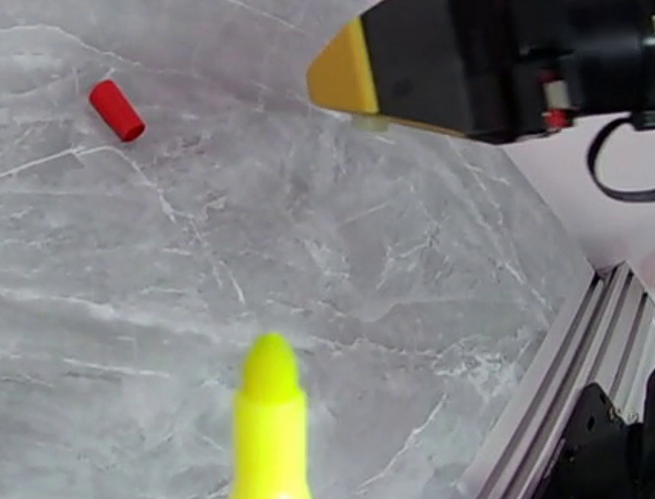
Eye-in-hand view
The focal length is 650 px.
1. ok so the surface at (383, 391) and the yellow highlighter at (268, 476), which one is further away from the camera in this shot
The surface at (383, 391)
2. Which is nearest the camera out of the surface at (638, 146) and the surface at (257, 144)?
The surface at (257, 144)
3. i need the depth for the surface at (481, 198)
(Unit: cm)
Approximately 54.0 centimeters
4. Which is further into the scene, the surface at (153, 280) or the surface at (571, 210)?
The surface at (571, 210)
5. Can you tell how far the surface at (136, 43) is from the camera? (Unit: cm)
Approximately 40.7 centimeters
